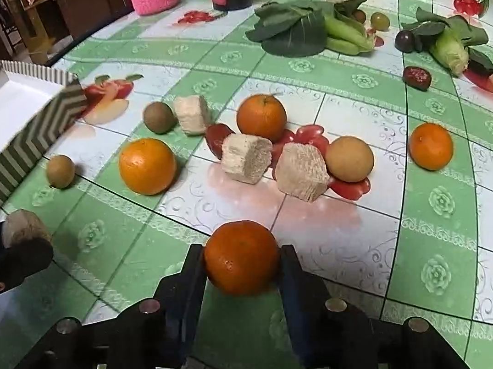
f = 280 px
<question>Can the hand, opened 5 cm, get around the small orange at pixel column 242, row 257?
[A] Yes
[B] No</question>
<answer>A</answer>
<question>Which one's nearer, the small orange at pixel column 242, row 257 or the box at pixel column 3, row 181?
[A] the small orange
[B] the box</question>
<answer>A</answer>
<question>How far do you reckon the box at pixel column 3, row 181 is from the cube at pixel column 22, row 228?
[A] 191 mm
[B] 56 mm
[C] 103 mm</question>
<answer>C</answer>
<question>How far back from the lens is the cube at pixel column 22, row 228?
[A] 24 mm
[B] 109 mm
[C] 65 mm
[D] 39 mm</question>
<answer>B</answer>
